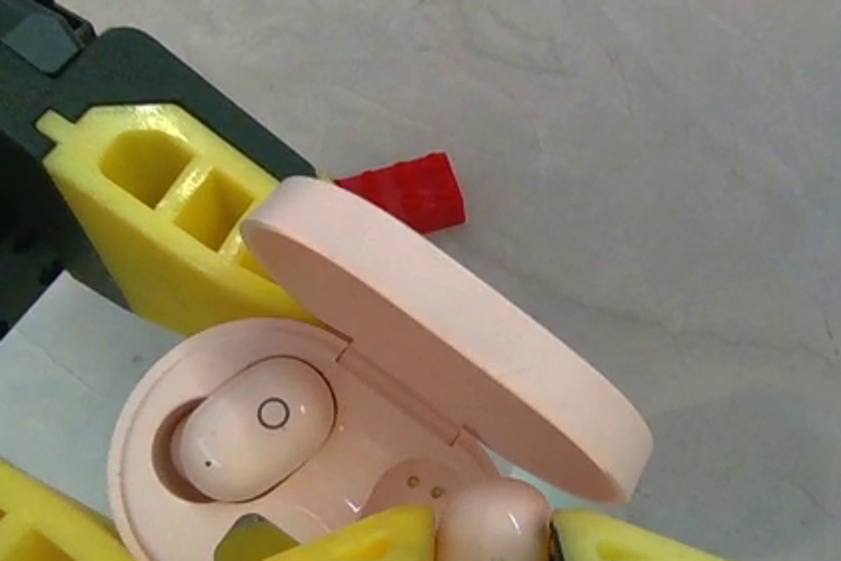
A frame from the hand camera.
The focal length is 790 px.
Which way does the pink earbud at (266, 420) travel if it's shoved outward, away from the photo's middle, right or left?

Left

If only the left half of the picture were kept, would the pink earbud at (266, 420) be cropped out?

No

